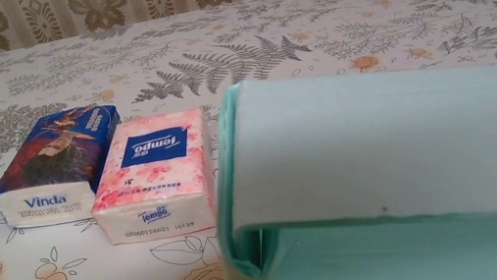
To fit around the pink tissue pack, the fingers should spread 2.1 in.
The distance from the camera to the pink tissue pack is 6.7 in.
